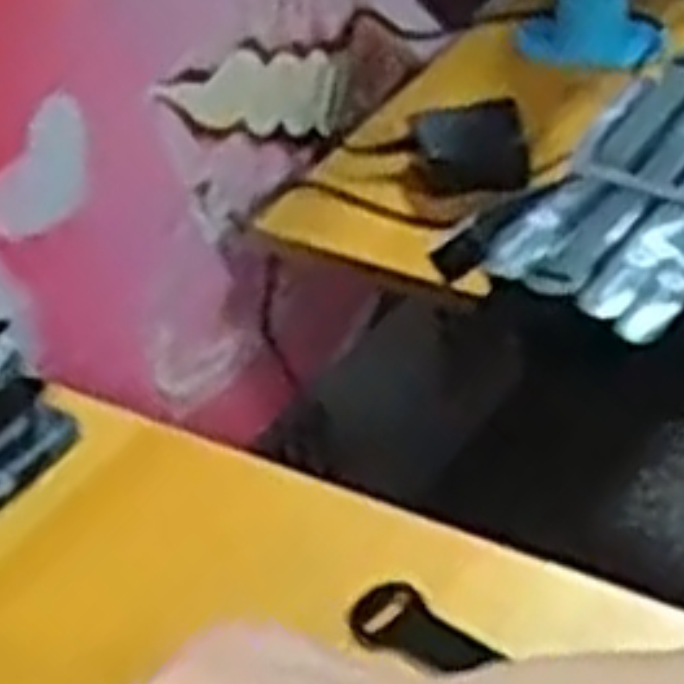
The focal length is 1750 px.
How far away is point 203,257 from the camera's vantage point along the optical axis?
0.907 m

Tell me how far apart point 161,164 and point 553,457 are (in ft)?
1.028

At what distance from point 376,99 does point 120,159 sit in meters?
0.221

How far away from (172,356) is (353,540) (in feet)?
0.992

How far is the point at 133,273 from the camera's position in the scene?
868 mm

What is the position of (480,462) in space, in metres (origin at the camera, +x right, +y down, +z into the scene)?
(0.084, 0.073, 1.059)

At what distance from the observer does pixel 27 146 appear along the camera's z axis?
78.0 cm

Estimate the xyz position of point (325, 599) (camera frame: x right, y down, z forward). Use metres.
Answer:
(-0.006, 0.091, 0.620)

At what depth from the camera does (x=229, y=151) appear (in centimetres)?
89.5

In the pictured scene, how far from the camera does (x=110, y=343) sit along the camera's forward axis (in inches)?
33.91

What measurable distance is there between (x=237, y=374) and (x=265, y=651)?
0.521 meters

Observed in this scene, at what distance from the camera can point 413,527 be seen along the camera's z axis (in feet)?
2.075

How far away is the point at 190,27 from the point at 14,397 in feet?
0.768

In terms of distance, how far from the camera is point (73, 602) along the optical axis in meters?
0.626

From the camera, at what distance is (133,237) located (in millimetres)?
858

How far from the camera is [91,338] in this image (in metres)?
0.846

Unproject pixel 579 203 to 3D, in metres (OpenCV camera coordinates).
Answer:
(0.107, -0.063, 0.785)

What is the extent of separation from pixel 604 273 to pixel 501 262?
0.050m
